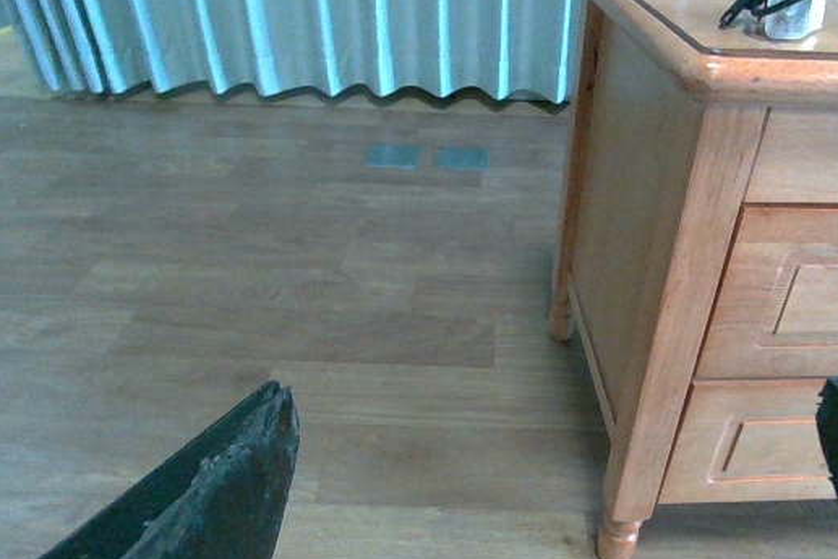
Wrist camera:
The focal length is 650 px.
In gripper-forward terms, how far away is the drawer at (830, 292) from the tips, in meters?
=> 0.312 meters
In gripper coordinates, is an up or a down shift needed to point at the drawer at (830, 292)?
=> Down
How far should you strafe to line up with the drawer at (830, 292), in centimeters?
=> Right 23.3 centimeters
